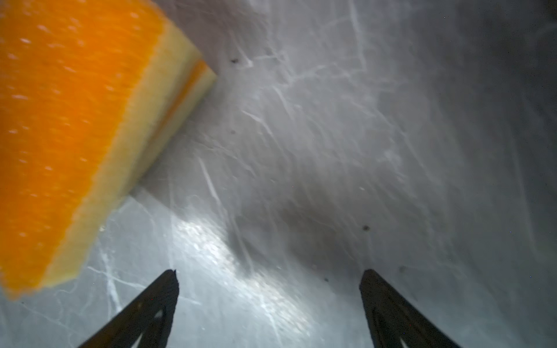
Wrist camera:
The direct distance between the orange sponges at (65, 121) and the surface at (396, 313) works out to 0.134 meters.
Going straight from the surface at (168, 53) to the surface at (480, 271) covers 0.181 meters.
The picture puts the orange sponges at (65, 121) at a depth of 0.071 meters.
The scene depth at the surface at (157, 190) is 0.136 meters.
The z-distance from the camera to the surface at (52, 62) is 0.073 meters.
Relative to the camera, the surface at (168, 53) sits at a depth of 0.074 meters.
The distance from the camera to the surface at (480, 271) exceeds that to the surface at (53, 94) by 0.033 meters.
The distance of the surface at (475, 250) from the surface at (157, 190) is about 0.194 meters.
